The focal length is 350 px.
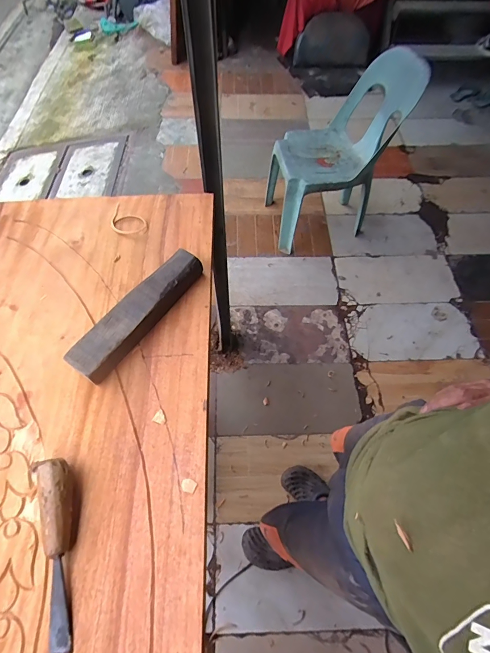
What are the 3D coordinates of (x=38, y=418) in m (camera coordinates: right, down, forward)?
(-0.301, 0.134, 0.510)

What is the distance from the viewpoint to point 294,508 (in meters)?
0.798

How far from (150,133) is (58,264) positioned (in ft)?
6.420

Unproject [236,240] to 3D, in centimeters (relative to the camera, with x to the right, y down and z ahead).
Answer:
(-4.4, -45.7, 185.3)

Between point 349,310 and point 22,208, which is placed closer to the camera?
point 22,208

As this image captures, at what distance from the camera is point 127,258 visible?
25.71 inches

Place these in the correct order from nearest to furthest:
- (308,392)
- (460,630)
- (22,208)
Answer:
(460,630)
(22,208)
(308,392)

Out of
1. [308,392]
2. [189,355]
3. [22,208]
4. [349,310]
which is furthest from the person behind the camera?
[349,310]

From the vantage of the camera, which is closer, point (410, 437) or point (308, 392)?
point (410, 437)

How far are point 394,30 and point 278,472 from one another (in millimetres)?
2564

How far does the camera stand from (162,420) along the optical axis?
50.2 centimetres

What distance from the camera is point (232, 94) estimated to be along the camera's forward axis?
241.2cm

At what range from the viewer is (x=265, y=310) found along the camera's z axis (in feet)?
5.472

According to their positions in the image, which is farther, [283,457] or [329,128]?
[329,128]

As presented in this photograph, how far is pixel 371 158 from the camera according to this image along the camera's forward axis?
1.476m

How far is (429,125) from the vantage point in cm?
224.4

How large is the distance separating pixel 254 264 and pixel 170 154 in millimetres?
913

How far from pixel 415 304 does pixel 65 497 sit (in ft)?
5.432

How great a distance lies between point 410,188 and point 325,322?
1086 mm

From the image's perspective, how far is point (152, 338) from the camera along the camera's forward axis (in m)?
0.568

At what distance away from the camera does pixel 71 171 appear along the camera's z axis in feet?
7.153

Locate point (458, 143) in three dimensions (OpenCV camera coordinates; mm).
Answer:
(1350, -1156, 2211)

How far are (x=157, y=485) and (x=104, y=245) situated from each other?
0.446m
